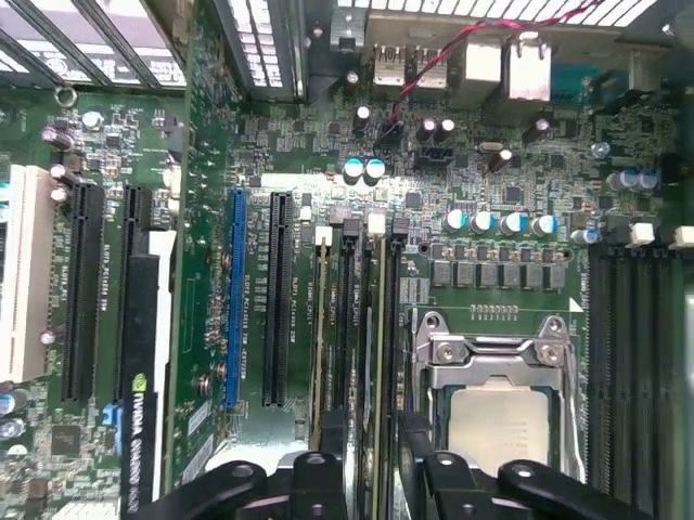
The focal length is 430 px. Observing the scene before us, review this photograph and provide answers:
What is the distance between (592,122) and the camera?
20.1 cm

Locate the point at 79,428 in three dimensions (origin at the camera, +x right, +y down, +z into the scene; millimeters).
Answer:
(-112, 68, 179)

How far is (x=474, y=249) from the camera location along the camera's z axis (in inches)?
7.60

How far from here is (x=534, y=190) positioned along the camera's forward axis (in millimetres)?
196

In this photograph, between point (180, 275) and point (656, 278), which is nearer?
point (180, 275)

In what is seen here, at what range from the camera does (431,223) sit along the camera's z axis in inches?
7.60

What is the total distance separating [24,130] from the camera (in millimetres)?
185

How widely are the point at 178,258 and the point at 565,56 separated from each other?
0.575 ft

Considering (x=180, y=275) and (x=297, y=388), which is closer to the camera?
(x=180, y=275)

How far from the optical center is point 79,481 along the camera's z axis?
17.9cm

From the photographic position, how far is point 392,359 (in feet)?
0.612

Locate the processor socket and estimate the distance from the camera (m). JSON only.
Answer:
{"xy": [498, 418], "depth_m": 0.183}

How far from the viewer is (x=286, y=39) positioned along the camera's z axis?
145 mm

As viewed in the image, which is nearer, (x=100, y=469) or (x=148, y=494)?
(x=148, y=494)

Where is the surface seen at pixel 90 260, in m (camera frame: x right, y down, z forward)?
(-0.107, -0.002, 0.179)

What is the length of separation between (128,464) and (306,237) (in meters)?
0.107

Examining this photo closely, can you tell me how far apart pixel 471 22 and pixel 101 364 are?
20.4cm

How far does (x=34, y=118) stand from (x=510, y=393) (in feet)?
0.784
